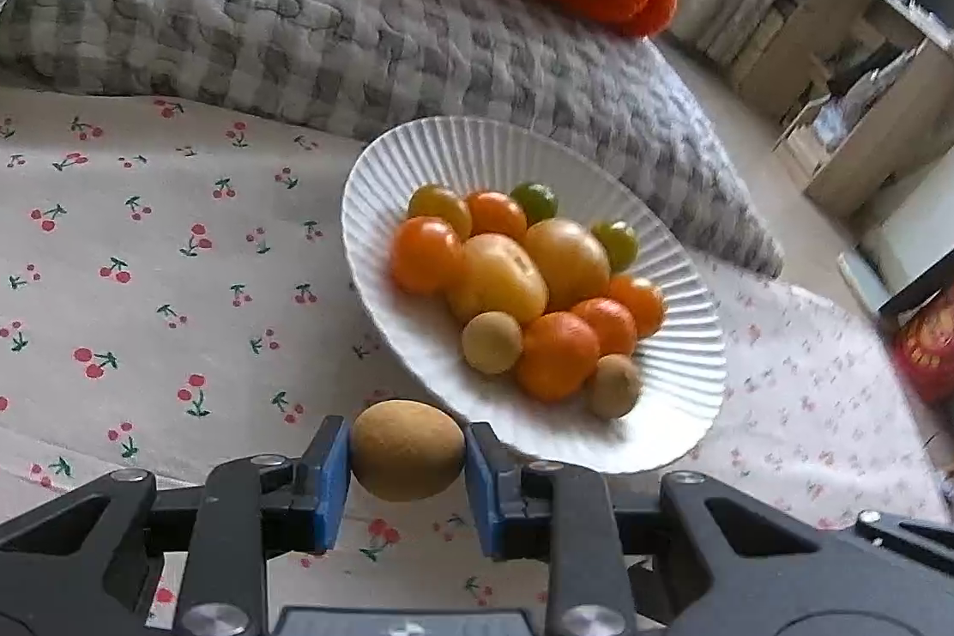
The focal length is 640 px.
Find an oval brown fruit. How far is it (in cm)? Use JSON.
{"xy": [408, 450], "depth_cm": 13.6}
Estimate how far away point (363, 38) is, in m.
0.34
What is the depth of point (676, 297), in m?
0.34
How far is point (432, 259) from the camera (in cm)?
26.0
